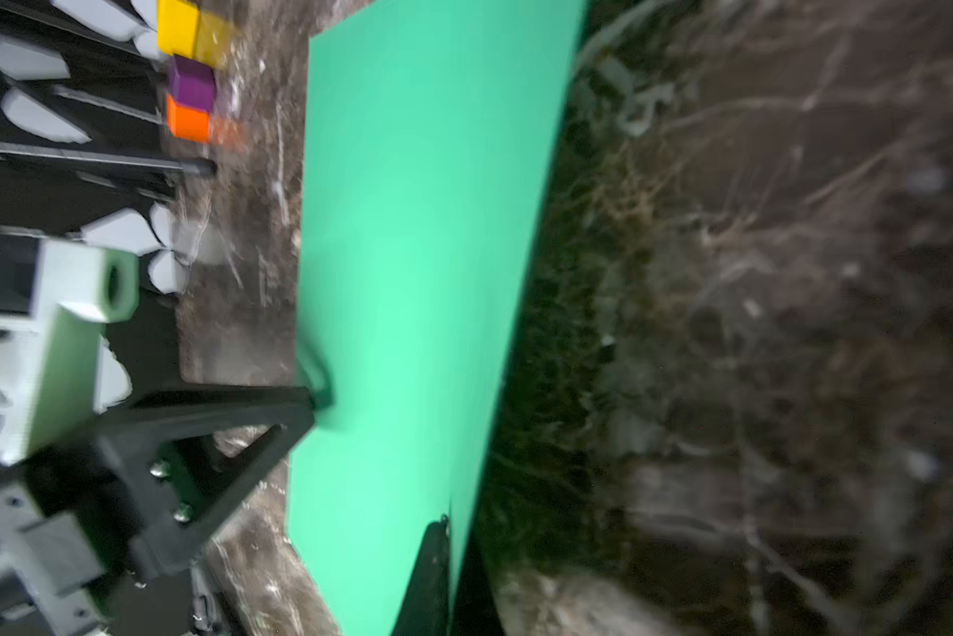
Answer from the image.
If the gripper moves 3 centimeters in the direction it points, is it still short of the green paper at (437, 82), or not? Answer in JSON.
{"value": true}
